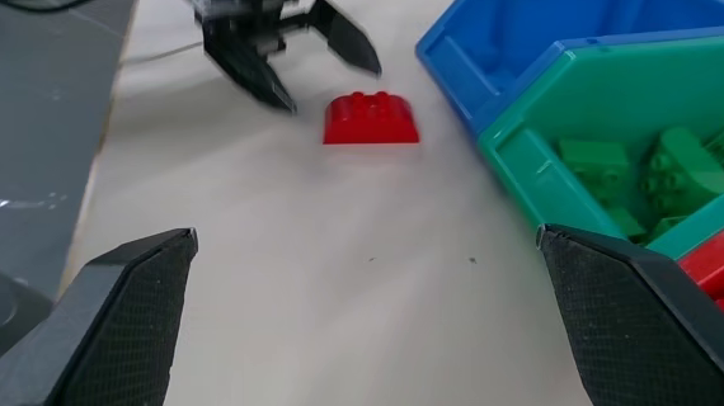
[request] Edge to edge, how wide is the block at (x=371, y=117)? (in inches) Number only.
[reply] 1.3
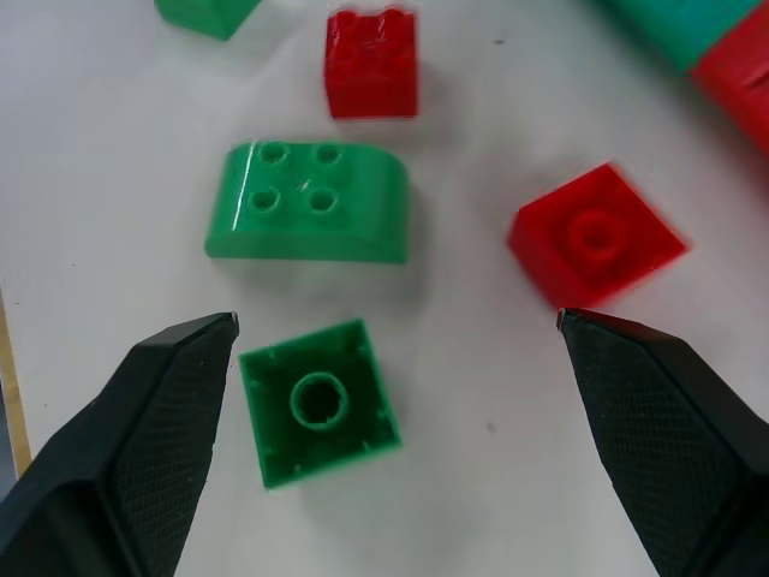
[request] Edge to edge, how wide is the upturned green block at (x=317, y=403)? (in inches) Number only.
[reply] 1.3
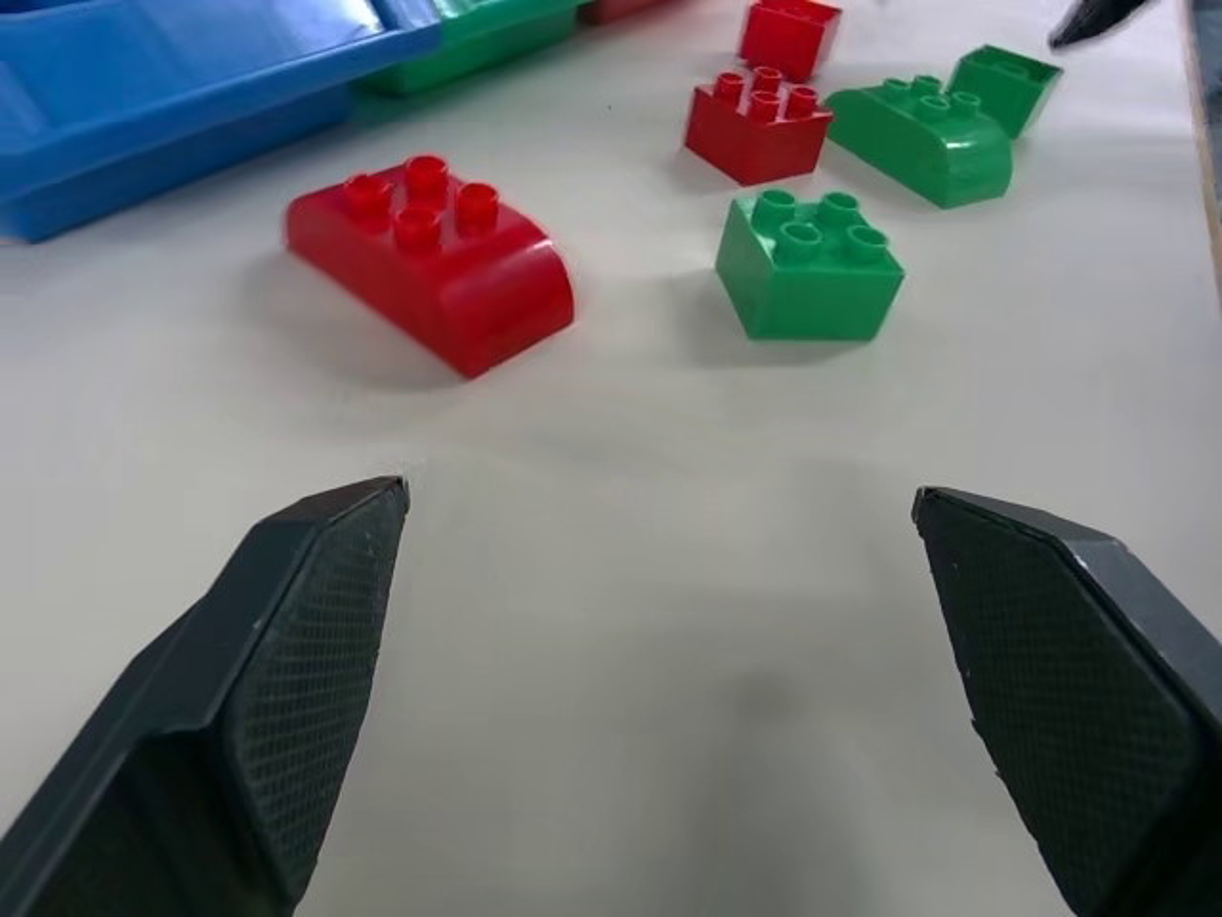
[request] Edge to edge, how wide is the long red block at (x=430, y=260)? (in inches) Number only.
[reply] 1.4
